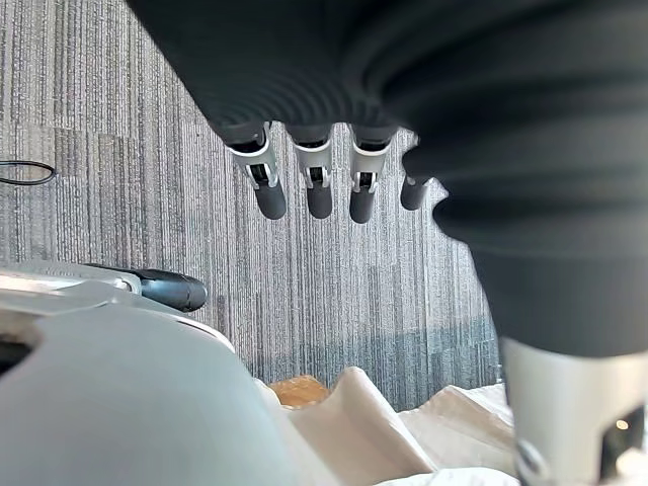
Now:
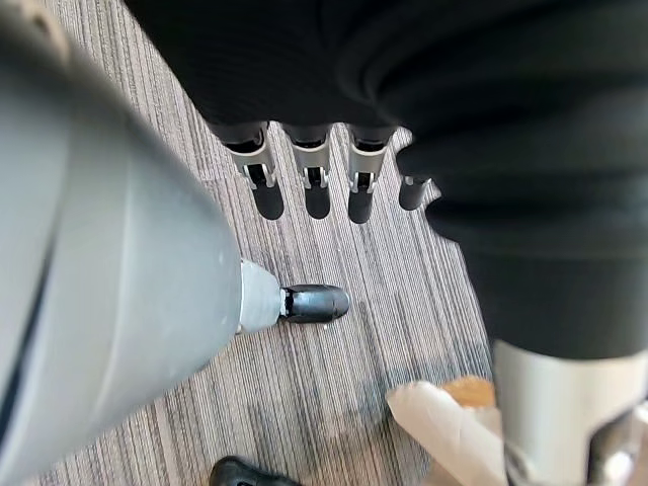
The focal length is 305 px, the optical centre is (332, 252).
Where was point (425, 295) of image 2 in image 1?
[285, 299]
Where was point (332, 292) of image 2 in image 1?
[189, 283]
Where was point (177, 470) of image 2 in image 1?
out of view
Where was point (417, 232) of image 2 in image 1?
[291, 240]
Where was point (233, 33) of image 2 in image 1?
on the gripper
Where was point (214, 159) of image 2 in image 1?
[80, 110]
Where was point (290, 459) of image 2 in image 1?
hidden
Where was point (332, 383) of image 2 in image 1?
hidden
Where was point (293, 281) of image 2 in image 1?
[149, 264]
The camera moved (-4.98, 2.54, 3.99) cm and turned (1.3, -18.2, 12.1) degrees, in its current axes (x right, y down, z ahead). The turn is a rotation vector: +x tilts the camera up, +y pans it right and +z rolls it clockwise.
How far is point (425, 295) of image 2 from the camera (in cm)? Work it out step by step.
In image 1: (285, 299)
Lens distortion: small
With the camera's turn undone = (285, 299) rotated by (-1.3, 18.2, -12.1) degrees = (394, 305)
Parallax in x = 394 - 425 = -31 px
Pixels from centre = 394 - 332 = 62 px
Depth = (focal length · move right - pixels from centre · move ahead) / parallax = (305 · (-4.98) - 62 · 3.99) / (-31) = (-1518.9 - 247.38) / (-31) = -1766.28 / (-31) = 57.0 cm
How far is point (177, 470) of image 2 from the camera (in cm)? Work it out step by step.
In image 1: out of view, so can't triangulate
Estimated depth ≈ 47.9 cm
